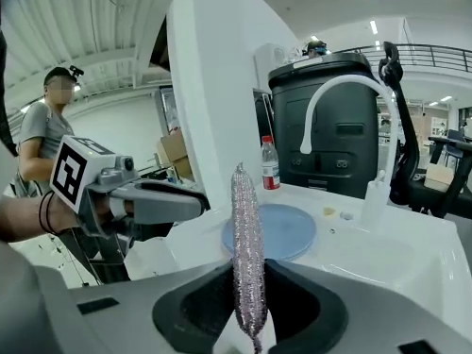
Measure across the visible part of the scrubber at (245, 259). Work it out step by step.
Real size ~ 2.2 cm
Edge pixels: (232, 260), (264, 258)
Apparent size = sqrt((264 - 232)**2 + (260 - 258)**2) = 32 px
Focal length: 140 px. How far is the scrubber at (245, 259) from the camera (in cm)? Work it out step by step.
Distance = focal length * real size / apparent size = 140 * 2.2 / 32 = 9.6 cm
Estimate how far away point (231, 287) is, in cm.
8.5
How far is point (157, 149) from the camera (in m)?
1.645
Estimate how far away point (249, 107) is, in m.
0.565
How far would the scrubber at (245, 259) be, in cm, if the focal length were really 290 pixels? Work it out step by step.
Distance = focal length * real size / apparent size = 290 * 2.2 / 32 = 19.9 cm
